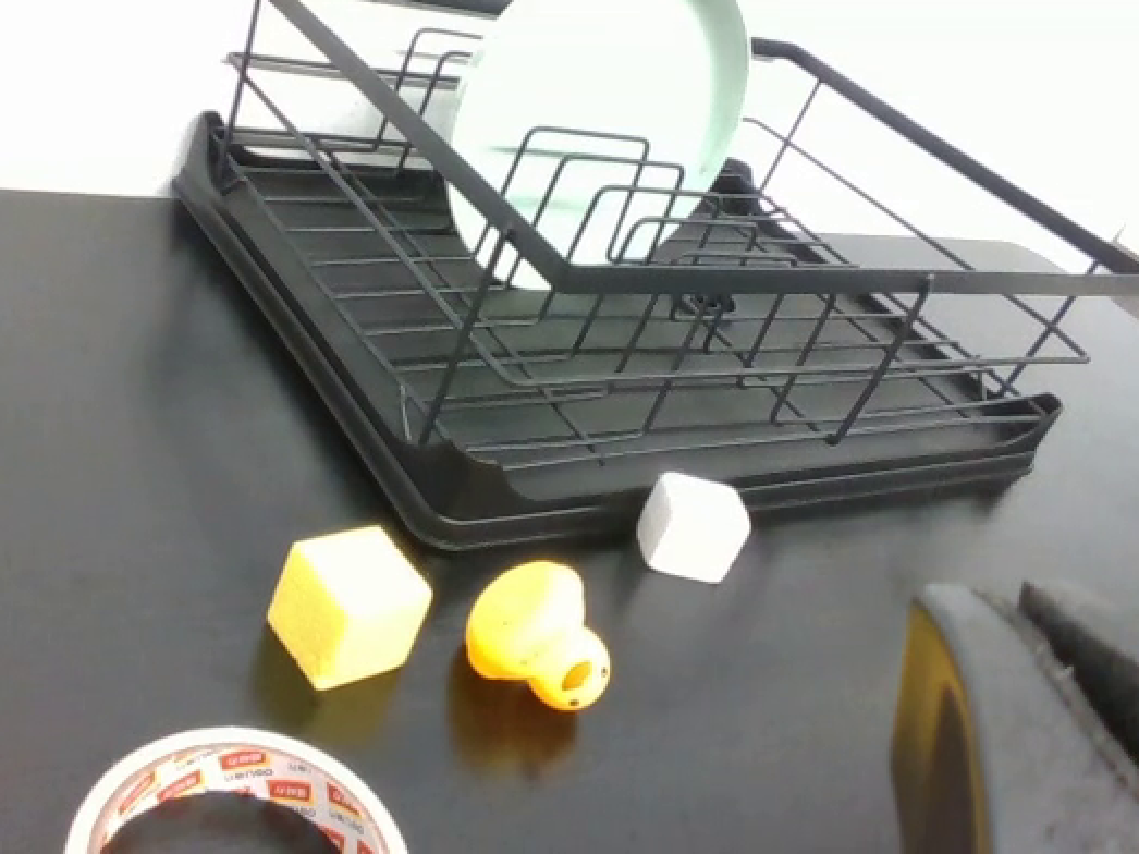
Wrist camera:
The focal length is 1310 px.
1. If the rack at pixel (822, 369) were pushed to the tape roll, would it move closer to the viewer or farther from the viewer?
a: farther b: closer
b
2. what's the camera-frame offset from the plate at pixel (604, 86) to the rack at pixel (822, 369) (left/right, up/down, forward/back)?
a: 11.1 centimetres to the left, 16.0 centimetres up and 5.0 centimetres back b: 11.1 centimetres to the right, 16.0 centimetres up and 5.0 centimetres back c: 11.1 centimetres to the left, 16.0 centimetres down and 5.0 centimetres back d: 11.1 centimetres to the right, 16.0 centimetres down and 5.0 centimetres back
d
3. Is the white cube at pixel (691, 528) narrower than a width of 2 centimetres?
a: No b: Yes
a
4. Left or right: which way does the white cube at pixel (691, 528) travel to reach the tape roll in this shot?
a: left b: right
a
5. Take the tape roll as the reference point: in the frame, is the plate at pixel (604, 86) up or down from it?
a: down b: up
b
